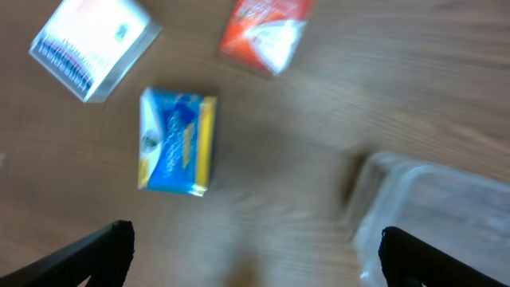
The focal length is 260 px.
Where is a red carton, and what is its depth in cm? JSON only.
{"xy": [268, 21], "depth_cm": 26.3}
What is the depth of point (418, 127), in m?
0.310
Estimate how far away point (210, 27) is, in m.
0.299
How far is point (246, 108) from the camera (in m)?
0.314
